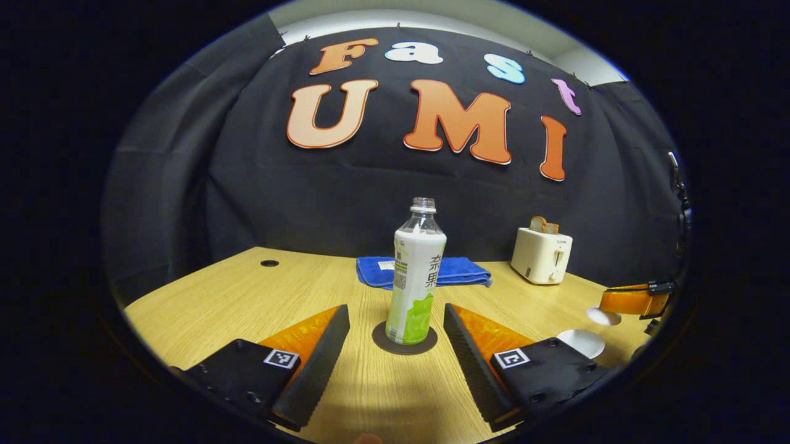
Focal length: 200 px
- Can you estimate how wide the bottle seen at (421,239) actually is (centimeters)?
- 5 centimeters.
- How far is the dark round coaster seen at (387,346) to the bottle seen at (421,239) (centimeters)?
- 17 centimeters.
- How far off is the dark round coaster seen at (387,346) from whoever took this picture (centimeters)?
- 21 centimeters.
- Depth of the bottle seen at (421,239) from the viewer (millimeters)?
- 194 millimeters.
